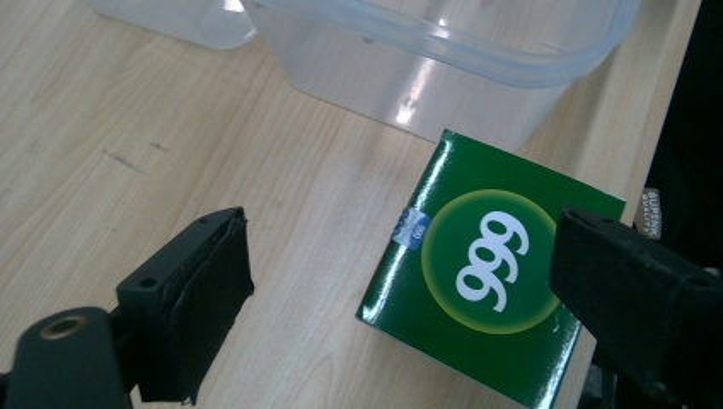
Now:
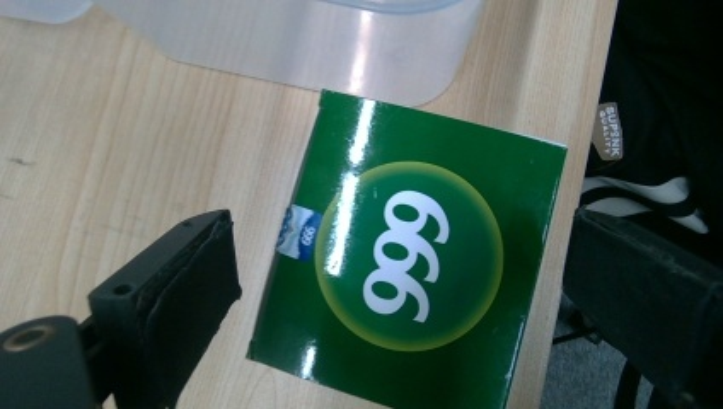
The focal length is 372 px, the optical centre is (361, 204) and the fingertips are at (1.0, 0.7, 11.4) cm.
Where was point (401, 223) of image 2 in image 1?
[492, 234]
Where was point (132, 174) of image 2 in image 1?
[244, 171]
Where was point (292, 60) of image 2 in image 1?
[394, 104]
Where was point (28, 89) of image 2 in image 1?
[177, 93]
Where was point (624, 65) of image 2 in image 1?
[669, 159]
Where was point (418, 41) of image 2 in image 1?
[509, 107]
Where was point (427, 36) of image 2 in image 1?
[513, 105]
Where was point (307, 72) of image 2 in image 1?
[405, 116]
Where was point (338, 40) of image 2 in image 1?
[436, 93]
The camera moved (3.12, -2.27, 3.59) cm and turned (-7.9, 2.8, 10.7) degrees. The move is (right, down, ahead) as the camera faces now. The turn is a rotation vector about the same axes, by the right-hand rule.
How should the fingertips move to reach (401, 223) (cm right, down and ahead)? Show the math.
Match in image 1: (492, 234)
Lens distortion: small
With the camera's turn undone = (492, 234) rotated by (7.9, -2.8, -10.7) degrees = (471, 160)
Parallax in x = 471 - 401 = 70 px
Pixels from centre = 471 - 361 = 110 px
Depth = (focal length × move right - pixels from centre × move ahead) / parallax = (372 × 3.12 - 110 × 3.59) / 70 = (1160.64 - 394.9) / 70 = 765.74 / 70 = 10.9 cm
Right of the camera = (x - centre x) × depth / focal length = (401 - 361) × 10.9 / 372 = 1.2 cm
Down from the camera = (y - centre y) × depth / focal length = (223 - 204) × 10.9 / 372 = 0.6 cm
Offset = (right, down, depth) - fingertips = (1.2, 0.6, 10.9) - (1.0, 0.7, 11.4) = (0.2, -0.1, -0.5) cm
Would the fingertips close on that exact spot? yes
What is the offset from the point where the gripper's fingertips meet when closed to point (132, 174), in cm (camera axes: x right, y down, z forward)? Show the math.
Match in image 1: (244, 171)
Lens distortion: small
With the camera's turn undone = (244, 171) rotated by (7.9, -2.8, -10.7) degrees = (212, 143)
Parallax in x = 212 - 132 = 80 px
Pixels from centre = 212 - 361 = -149 px
Depth = (focal length × move right - pixels from centre × move ahead) / parallax = (372 × 3.12 - (-149) × 3.59) / 80 = (1160.64 - (-534.91)) / 80 = 1695.55 / 80 = 21.2 cm
Right of the camera = (x - centre x) × depth / focal length = (132 - 361) × 21.2 / 372 = -13.1 cm
Down from the camera = (y - centre y) × depth / focal length = (174 - 204) × 21.2 / 372 = -1.7 cm
Offset = (right, down, depth) - fingertips = (-13.1, -1.7, 21.2) - (1.0, 0.7, 11.4) = (-14.1, -2.4, 9.8) cm
Would the fingertips close on that exact spot? no
